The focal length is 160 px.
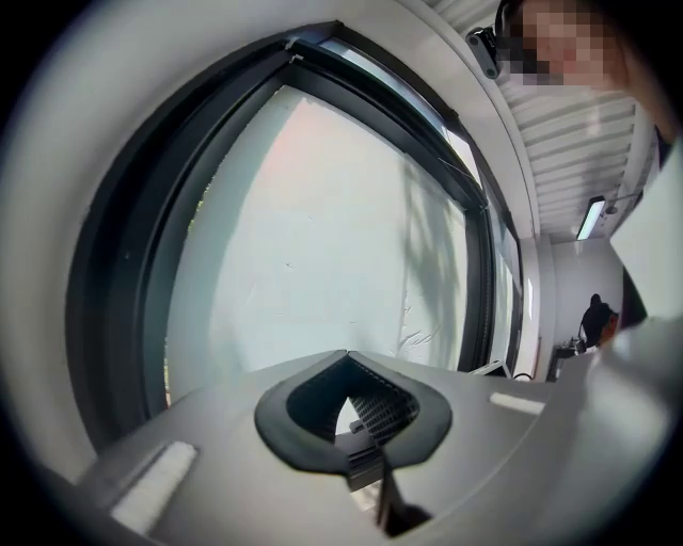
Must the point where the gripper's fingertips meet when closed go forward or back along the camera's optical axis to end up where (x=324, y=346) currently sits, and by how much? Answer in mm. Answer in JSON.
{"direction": "forward", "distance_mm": 135}

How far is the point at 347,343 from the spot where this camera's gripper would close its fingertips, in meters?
0.172

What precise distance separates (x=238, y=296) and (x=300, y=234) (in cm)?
12.8

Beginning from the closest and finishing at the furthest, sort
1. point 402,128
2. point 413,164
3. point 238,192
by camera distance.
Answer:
1. point 238,192
2. point 402,128
3. point 413,164

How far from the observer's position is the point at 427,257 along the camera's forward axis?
0.404 m

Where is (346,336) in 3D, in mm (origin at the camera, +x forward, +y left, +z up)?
(266, -7, -112)

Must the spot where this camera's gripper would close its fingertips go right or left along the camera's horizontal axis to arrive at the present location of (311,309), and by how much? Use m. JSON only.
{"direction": "left", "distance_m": 0.055}

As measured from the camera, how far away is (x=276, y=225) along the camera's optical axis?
22.5 cm

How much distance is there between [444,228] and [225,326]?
61.2 cm

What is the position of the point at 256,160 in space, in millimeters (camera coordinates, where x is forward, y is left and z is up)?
(212, 138, 180)

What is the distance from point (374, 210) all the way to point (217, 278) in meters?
0.303

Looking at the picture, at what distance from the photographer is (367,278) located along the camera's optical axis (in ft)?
0.977

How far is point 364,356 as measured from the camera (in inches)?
3.65

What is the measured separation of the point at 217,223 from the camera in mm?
183

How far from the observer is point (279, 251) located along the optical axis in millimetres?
224

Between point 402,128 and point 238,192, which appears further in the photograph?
point 402,128

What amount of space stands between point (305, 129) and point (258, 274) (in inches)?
11.73

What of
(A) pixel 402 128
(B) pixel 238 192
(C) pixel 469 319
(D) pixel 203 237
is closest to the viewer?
(D) pixel 203 237

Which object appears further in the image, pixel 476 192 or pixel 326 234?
pixel 476 192

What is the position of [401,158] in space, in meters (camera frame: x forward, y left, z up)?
(0.398, -0.174, 0.331)

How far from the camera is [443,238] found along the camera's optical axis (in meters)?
0.461

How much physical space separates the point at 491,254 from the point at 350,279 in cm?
60.3

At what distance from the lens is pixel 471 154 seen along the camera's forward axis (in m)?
0.600

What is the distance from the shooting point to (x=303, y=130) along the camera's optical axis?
0.256 m

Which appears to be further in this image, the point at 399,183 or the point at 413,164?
the point at 413,164

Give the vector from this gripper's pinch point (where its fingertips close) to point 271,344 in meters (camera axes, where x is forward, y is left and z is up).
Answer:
(0.096, 0.107, -0.051)

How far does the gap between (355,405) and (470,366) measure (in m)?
0.615
